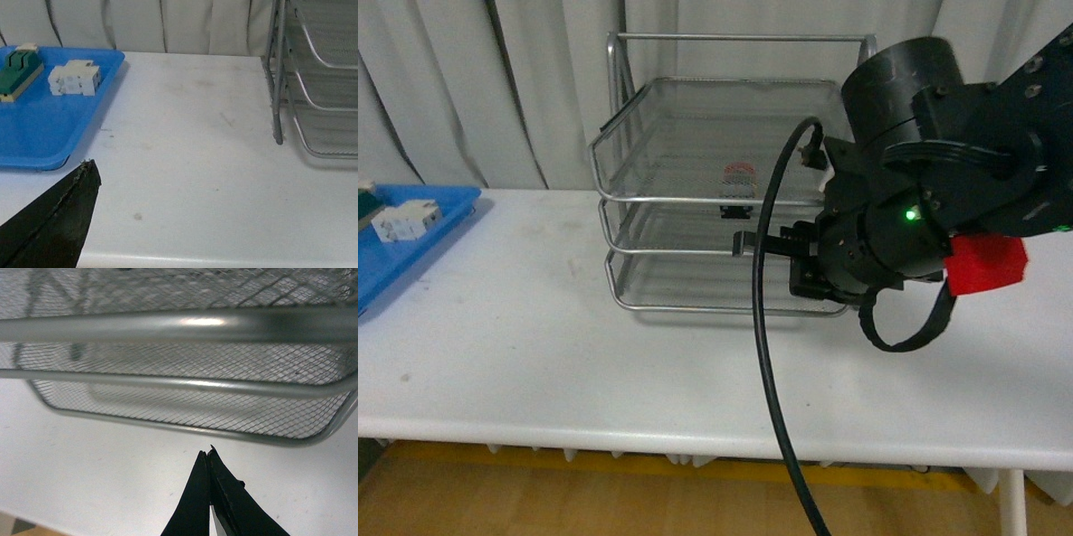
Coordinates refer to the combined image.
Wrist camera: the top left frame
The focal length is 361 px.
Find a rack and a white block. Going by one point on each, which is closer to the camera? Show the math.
Rack: at (282, 31), depth ≈ 49.5 cm
White block: at (74, 78), depth ≈ 60.1 cm
Compare the depths: 49.5 < 60.1
Closer: rack
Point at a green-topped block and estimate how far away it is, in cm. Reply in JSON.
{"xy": [12, 74], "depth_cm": 62.0}
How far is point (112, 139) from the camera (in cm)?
51.7
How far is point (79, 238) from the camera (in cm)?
8.9
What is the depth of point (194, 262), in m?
0.359
